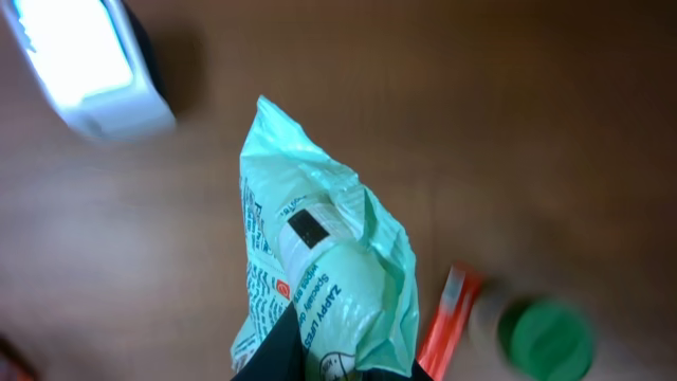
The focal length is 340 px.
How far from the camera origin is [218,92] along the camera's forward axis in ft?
1.252

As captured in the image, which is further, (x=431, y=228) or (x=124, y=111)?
(x=431, y=228)

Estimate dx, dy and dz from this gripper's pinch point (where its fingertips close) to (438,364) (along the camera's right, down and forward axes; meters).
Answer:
(0.101, 0.135, 0.237)

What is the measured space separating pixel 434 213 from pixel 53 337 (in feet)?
1.325

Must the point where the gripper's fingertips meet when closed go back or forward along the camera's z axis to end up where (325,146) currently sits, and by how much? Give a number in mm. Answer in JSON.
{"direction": "forward", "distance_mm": 280}

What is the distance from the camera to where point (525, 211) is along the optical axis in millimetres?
369

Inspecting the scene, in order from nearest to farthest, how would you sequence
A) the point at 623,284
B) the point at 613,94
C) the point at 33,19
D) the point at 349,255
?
the point at 349,255 → the point at 33,19 → the point at 623,284 → the point at 613,94

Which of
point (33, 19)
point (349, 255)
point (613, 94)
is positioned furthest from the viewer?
point (613, 94)

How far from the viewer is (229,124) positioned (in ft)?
1.234

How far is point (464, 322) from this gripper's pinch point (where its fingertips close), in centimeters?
29.7

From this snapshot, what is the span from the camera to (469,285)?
352 millimetres

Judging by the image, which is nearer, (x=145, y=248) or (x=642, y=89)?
(x=145, y=248)

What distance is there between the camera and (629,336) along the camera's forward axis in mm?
351

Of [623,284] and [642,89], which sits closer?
[623,284]

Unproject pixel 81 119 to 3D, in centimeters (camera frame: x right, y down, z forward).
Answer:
(-23.3, -6.5, 31.3)

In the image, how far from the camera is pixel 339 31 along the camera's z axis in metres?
0.397

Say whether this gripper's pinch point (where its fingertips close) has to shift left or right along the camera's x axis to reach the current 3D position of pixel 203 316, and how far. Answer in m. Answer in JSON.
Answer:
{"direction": "left", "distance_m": 0.132}

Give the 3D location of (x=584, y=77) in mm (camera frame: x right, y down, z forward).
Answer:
(292, -131, 397)

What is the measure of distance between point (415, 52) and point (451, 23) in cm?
5.9

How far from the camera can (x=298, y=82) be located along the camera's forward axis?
0.386 meters

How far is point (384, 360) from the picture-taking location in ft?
0.202

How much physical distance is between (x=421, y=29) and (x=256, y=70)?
198mm

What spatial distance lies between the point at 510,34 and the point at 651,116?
0.186 m

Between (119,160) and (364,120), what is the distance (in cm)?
26.9

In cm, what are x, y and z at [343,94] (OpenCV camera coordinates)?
(0.9, -10.7, 38.5)

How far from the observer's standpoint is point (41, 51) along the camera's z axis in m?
0.300

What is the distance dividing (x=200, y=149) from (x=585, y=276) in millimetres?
433
